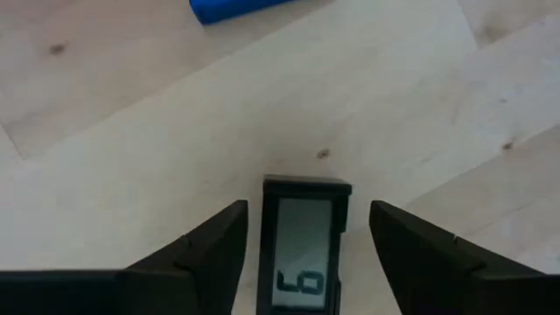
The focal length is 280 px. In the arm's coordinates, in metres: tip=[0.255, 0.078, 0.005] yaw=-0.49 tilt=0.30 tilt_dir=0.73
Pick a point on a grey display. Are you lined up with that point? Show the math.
Grey display: pixel (302, 249)
Going straight down, the gripper lands at: (308, 210)
Error right in the image ≈ -0.003 m
Error up in the image ≈ -0.013 m
Image right, in the arm's axes = (cos(yaw), sin(yaw)) = (cos(-0.49), sin(-0.49)) = (0.882, -0.471)
Image up, in the arm's axes = (-sin(yaw), cos(yaw)) = (0.471, 0.882)
Move = error right × image right + error up × image up = -0.003 × (0.882, -0.471) + (-0.013) × (0.471, 0.882) = (-0.009, -0.010) m
New position = tip + move = (0.255, 0.078) + (-0.009, -0.010) = (0.246, 0.068) m
Length of the move = √((-0.009)² + (-0.010)²) = 0.013 m
Lined up (within 0.02 m)? 0.013 < 0.02, so yes
